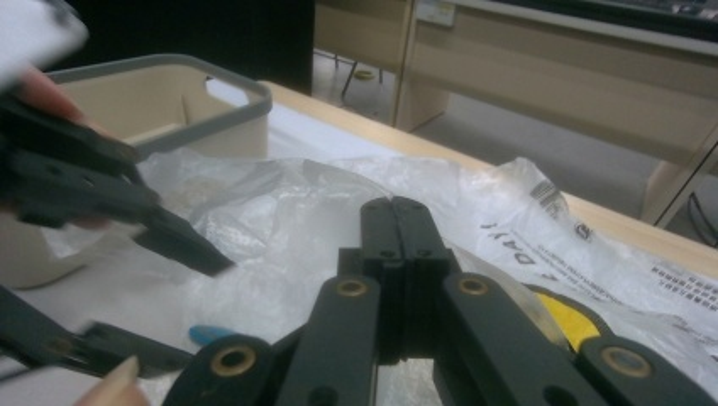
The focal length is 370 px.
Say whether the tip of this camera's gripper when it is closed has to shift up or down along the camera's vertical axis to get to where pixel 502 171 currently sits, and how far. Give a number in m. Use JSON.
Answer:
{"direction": "up", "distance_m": 0.037}

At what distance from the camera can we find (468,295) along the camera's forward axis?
0.223 ft

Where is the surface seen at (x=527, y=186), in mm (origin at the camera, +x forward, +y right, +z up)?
(332, 153, 15)

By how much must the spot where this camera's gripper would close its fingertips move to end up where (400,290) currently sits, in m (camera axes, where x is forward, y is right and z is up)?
(-0.032, 0.000, -0.013)

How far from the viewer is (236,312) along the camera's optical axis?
261 millimetres

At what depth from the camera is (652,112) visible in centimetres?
128.3

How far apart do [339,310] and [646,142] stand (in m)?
1.68

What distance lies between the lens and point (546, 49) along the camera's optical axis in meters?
1.37

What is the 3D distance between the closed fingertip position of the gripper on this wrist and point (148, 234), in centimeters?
11.2

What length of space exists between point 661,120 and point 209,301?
62.65 inches

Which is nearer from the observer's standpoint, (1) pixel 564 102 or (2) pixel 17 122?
(2) pixel 17 122

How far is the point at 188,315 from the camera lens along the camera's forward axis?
0.862 feet

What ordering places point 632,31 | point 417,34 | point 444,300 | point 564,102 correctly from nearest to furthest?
1. point 444,300
2. point 632,31
3. point 564,102
4. point 417,34

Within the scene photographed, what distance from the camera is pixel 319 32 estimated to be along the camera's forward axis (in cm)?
197.5

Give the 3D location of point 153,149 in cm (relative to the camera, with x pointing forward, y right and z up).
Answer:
(28.1, -15.7, 4.1)

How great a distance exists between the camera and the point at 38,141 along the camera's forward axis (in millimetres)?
141

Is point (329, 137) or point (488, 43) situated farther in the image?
point (488, 43)

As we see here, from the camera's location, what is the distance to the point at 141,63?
0.42 m

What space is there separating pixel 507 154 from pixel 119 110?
191.2cm

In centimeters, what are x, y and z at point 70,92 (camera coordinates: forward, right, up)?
(38.2, -30.1, 11.6)

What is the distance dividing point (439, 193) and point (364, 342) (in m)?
0.29

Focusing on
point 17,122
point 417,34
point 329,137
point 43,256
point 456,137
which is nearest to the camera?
point 17,122

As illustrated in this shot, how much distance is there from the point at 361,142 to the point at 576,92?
4.132 feet

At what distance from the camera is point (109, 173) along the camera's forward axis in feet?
0.52

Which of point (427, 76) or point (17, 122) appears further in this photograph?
point (427, 76)

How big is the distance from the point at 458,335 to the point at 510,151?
2.15m

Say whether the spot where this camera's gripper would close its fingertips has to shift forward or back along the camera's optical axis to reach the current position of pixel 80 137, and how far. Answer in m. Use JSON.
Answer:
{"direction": "forward", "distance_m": 0.036}
